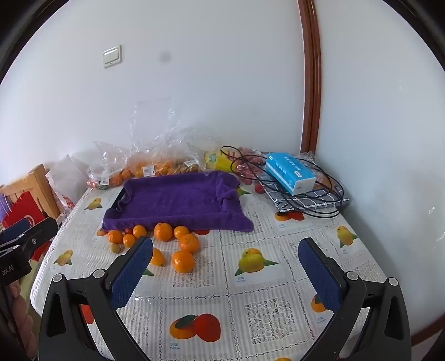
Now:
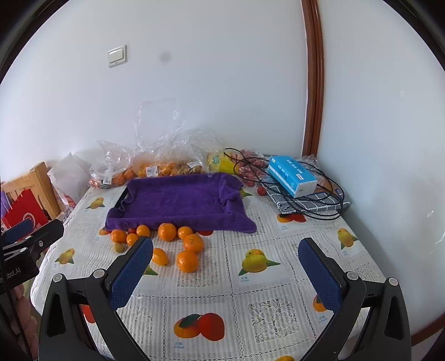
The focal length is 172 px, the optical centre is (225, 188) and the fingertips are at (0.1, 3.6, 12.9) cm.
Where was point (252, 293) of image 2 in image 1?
[248, 293]
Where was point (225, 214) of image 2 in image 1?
[222, 213]
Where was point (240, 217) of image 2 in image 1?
[237, 216]
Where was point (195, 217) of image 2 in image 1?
[191, 217]
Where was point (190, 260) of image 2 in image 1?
[186, 260]
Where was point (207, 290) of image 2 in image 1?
[203, 290]
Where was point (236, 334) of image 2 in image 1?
[232, 335]
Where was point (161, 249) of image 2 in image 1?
[157, 249]
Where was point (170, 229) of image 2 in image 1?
[166, 229]
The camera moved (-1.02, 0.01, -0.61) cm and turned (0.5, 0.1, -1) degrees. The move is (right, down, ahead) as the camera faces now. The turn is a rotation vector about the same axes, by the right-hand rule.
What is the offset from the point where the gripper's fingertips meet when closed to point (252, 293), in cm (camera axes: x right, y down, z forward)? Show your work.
In image 1: (248, 293)
Lens distortion: too large to triangulate
Depth ≈ 26.0 cm
Right of the camera ≈ 4.7 cm
Down from the camera ≈ 18.4 cm
From the fingertips = (right, down, depth) - fingertips = (4.7, 18.4, 26.0) - (0.1, 3.6, 12.9) = (4.6, 14.8, 13.1) cm
Between the fingers? no
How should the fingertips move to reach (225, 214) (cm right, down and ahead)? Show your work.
In image 1: (222, 213)
Lens distortion: small
With the camera's turn undone = (222, 213) rotated by (-0.5, -0.1, 1) degrees = (221, 214)
Shift in x = 221 - 225 = -4 px, too small to triangulate
Depth ≈ 38.8 cm
Right of the camera = (x - centre x) × depth / focal length = (225 - 225) × 38.8 / 172 = 0.0 cm
Down from the camera = (y - centre y) × depth / focal length = (214 - 188) × 38.8 / 172 = 5.9 cm
From the fingertips = (right, down, depth) - fingertips = (0.0, 5.9, 38.8) - (0.1, 3.6, 12.9) = (-0.1, 2.3, 25.9) cm
Between the fingers? no
